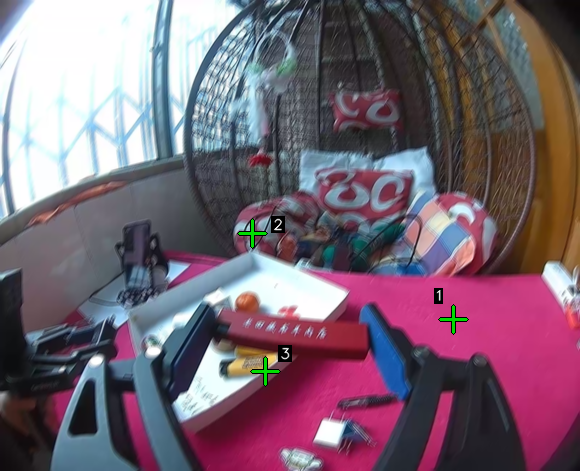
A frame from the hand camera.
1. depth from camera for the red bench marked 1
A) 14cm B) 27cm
B
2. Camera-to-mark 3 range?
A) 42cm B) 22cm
B
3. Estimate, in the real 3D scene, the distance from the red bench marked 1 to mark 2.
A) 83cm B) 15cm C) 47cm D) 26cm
C
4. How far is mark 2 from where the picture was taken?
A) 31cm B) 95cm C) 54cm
C
